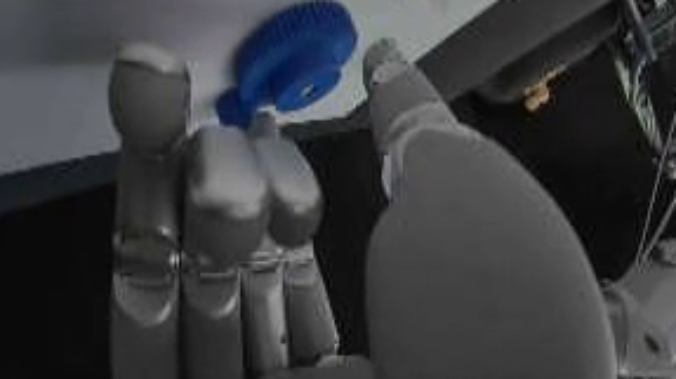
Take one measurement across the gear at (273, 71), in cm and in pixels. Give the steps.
Actual span ≈ 7.7 cm
Edge pixels: (216, 108), (354, 21)
Apparent span = sqrt((354 - 216)^2 + (108 - 21)^2) = 163 px
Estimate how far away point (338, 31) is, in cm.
12.7
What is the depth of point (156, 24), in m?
0.087
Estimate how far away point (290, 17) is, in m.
0.117
